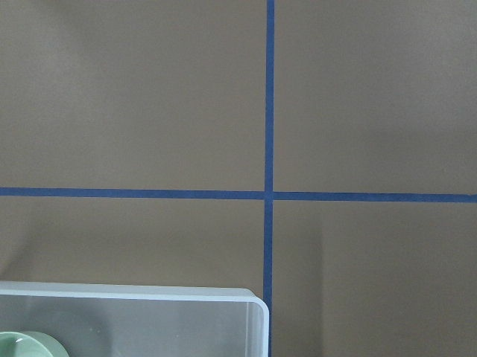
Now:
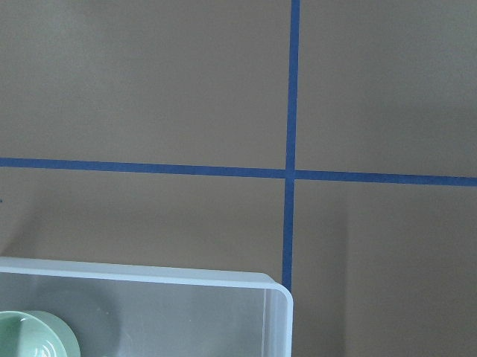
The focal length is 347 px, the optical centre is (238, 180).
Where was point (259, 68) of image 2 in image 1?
[238, 100]
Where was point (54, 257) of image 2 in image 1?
[48, 279]
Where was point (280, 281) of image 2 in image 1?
[261, 295]
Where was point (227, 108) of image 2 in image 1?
[209, 137]
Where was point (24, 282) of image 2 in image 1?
[20, 304]
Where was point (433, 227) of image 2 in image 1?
[400, 241]
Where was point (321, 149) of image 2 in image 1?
[296, 171]
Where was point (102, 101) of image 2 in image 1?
[94, 132]
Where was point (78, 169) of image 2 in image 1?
[71, 196]
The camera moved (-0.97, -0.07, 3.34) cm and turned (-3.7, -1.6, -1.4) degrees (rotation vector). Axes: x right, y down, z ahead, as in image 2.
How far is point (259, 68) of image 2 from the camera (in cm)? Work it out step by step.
Same point in image 1: (238, 100)
Lens distortion: small
Corrected for the turn = (238, 100) rotated by (3.7, 1.6, 1.4) degrees = (250, 76)
Shift in x = 250 - 259 = -9 px, too small to triangulate
Depth ≈ 38.6 cm
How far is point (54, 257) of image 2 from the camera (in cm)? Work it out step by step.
Same point in image 1: (48, 279)
Lens distortion: small
Corrected for the turn = (48, 279) rotated by (3.7, 1.6, 1.4) degrees = (61, 250)
Shift in x = 61 - 54 = 7 px, too small to triangulate
Depth ≈ 37.4 cm
